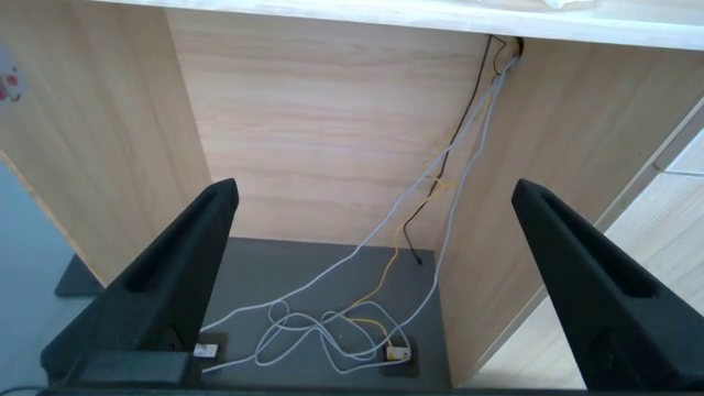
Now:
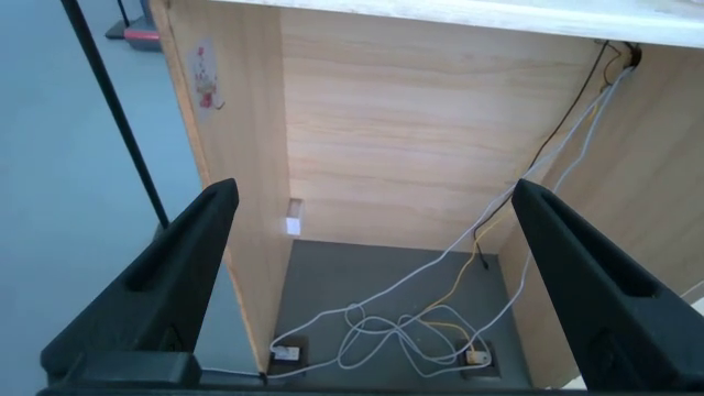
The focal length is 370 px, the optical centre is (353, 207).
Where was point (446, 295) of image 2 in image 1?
[372, 291]
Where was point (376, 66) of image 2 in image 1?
[270, 60]
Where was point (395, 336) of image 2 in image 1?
[316, 332]
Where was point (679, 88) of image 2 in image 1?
[546, 77]
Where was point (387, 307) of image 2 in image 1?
[314, 303]
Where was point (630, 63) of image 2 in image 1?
[517, 53]
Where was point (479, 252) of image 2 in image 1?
[410, 248]
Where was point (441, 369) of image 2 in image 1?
[359, 365]
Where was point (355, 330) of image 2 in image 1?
[276, 327]
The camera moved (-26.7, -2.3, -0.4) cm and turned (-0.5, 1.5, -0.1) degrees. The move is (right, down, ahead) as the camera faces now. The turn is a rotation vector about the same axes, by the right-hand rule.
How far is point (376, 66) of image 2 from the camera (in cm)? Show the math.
In image 1: (270, 60)
Lens distortion: small
Without the rotation = (270, 60) rotated by (0.5, -1.5, 0.1) degrees = (260, 55)
Disparity in x = 260 - 376 = -116 px
Pixels from centre = 260 - 353 = -93 px
Depth = (focal length * move right - pixels from centre * move ahead) / disparity = (370 * (-26.7) - (-93) * (-0.4)) / (-116) = (-9879 - 37.2) / (-116) = -9916.2 / (-116) = 85.5 cm
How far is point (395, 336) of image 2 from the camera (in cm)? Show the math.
In image 1: (316, 332)
Lens distortion: small
Without the rotation = (316, 332) rotated by (0.5, -1.5, 0.1) degrees = (306, 329)
Disparity in x = 306 - 395 = -89 px
Pixels from centre = 306 - 353 = -47 px
Depth = (focal length * move right - pixels from centre * move ahead) / disparity = (370 * (-26.7) - (-47) * (-0.4)) / (-89) = (-9879 - 18.8) / (-89) = -9897.8 / (-89) = 111.2 cm
